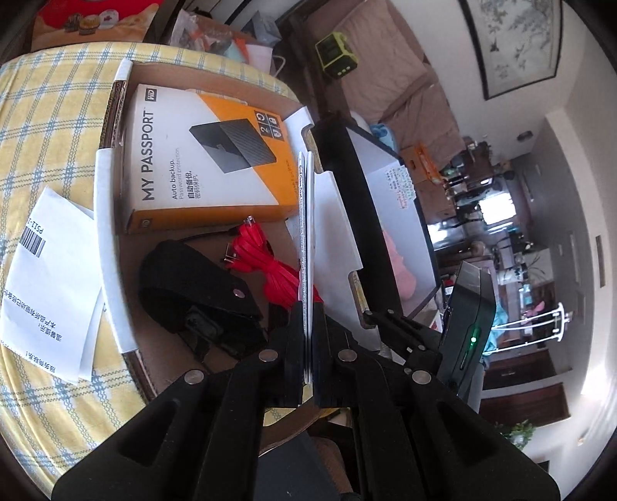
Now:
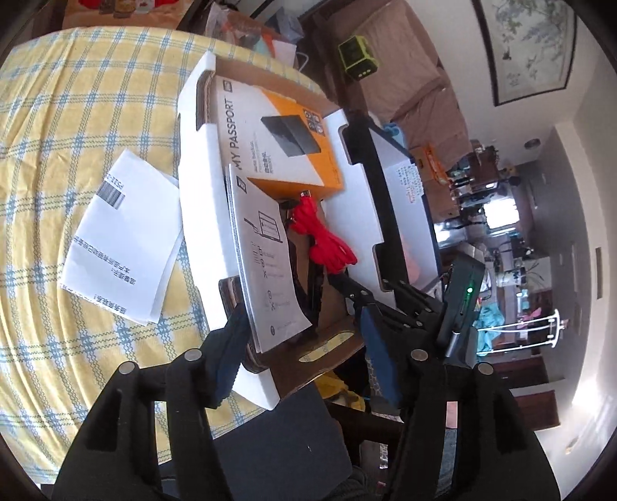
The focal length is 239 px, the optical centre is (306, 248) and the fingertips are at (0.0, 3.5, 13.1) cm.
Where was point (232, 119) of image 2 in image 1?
[149, 135]
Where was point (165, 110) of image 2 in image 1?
[93, 133]
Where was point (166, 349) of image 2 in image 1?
[104, 407]
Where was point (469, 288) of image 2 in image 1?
[473, 337]
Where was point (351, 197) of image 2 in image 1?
[319, 214]
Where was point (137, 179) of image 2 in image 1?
[57, 221]
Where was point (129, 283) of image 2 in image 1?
[55, 339]
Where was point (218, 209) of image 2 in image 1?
[105, 263]
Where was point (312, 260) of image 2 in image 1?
[268, 300]
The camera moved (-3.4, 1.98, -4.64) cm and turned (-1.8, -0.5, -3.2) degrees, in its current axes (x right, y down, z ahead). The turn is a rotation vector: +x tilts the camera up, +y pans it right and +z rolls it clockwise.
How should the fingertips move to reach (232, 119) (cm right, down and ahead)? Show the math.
Same point in image 1: (149, 135)
Lens distortion: too large to triangulate
Depth ≈ 15.3 cm
Right of the camera ≈ -5.5 cm
Down from the camera ≈ -9.6 cm
From the fingertips = (right, down, depth) - fingertips = (-5.5, -9.6, 15.3) - (0.0, 3.5, 13.1) = (-5.5, -13.1, 2.2) cm
Is that point where the fingertips would close? no
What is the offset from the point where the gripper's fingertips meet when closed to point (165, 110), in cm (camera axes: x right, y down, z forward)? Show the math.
Same point in image 1: (93, 133)
Lens distortion: too large to triangulate
Depth ≈ 15.6 cm
Right of the camera ≈ -12.4 cm
Down from the camera ≈ -12.1 cm
From the fingertips = (right, down, depth) - fingertips = (-12.4, -12.1, 15.6) - (0.0, 3.5, 13.1) = (-12.4, -15.6, 2.5) cm
Is that point where the fingertips would close? no
